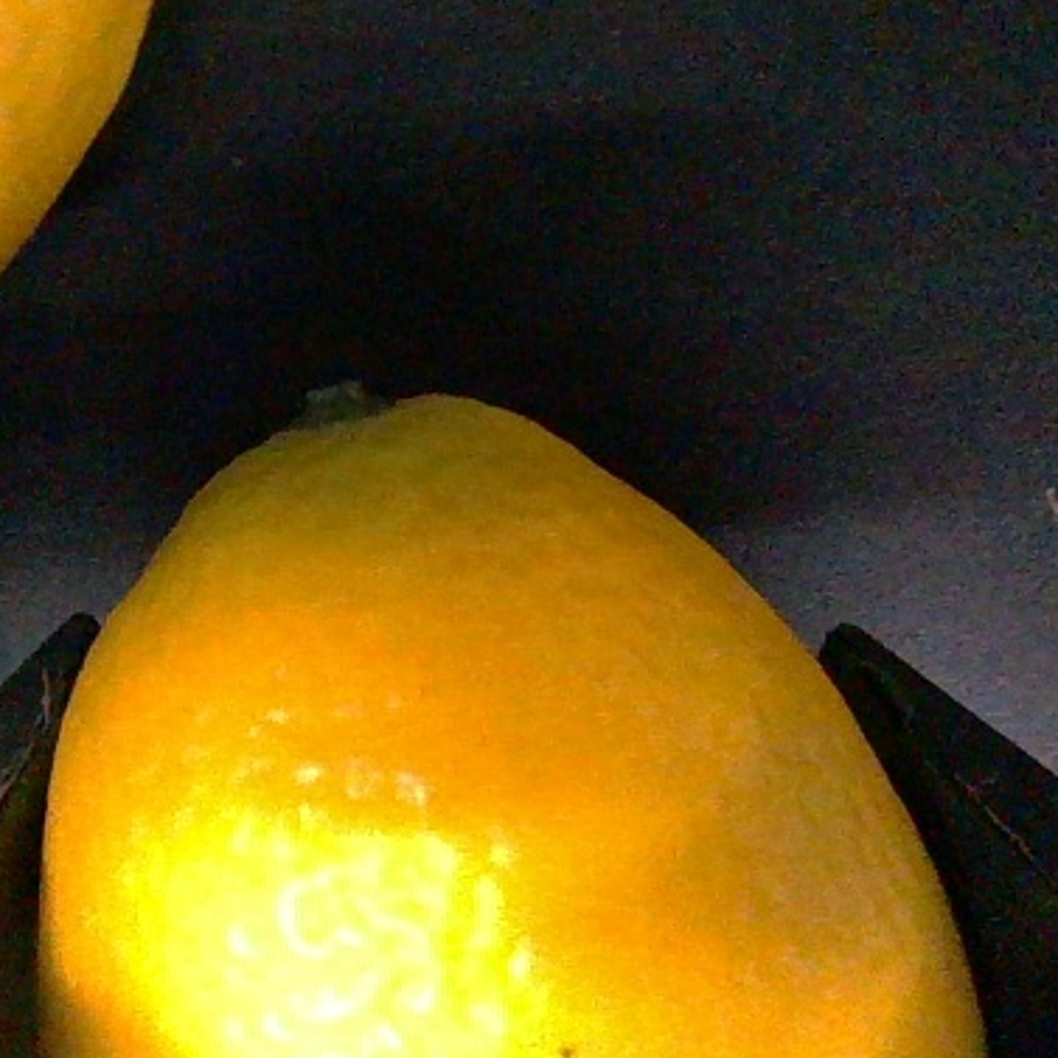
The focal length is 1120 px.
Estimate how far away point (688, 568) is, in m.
0.077
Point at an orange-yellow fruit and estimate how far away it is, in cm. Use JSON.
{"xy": [450, 770], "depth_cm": 6.3}
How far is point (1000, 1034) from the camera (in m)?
0.075
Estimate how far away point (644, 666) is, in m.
0.068
